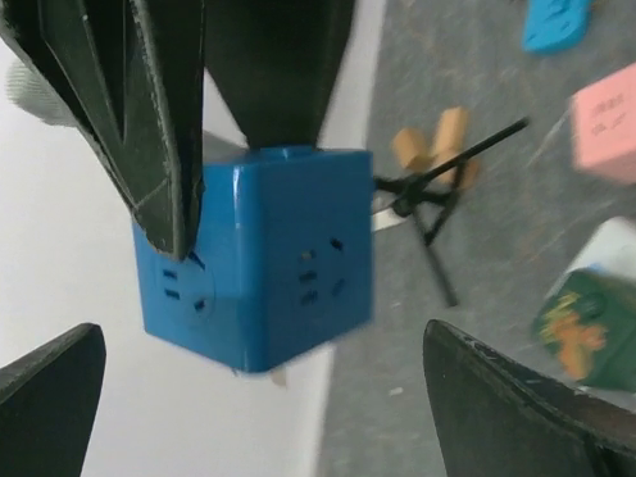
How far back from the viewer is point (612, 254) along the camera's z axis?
0.400 m

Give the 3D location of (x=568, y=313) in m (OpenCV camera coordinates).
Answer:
(0.153, 0.046, 0.352)

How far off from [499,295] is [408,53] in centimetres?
35.7

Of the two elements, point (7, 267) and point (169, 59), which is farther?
point (7, 267)

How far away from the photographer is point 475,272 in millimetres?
553

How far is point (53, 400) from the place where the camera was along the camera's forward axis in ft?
0.347

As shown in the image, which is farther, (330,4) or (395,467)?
(395,467)

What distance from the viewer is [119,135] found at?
150 millimetres

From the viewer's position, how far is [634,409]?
0.386 meters

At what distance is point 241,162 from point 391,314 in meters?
0.532

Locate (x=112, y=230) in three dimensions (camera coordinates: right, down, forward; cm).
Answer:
(-25.0, -1.0, 65.3)

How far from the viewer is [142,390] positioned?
2.183 ft

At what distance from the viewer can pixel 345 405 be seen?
704 mm

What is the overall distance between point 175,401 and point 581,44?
58.0cm

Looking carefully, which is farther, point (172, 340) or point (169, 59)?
point (172, 340)

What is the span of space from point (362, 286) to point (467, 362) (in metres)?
0.058

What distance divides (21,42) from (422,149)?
533 mm

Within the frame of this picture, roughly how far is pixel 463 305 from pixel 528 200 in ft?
0.389

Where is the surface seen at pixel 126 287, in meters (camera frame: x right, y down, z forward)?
(-0.236, 0.060, 0.660)

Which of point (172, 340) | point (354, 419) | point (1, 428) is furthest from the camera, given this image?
point (354, 419)

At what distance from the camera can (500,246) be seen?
53.1 centimetres

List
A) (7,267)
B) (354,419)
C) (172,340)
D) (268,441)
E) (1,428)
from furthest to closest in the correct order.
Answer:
(268,441), (354,419), (7,267), (172,340), (1,428)

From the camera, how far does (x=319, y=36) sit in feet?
0.627
